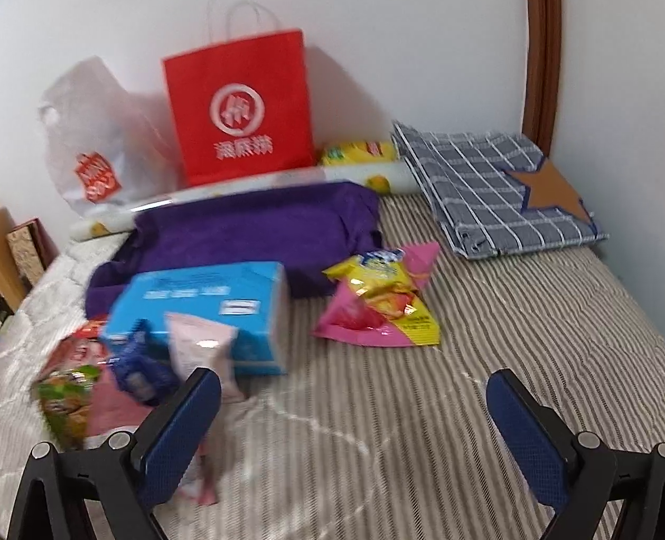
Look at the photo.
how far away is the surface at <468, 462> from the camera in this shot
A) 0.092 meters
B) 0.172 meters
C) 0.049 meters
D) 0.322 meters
B)
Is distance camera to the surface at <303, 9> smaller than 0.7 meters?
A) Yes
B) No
A)
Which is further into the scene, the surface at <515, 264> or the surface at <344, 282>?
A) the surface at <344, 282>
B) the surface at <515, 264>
B)
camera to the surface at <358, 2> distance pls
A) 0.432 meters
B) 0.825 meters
A)
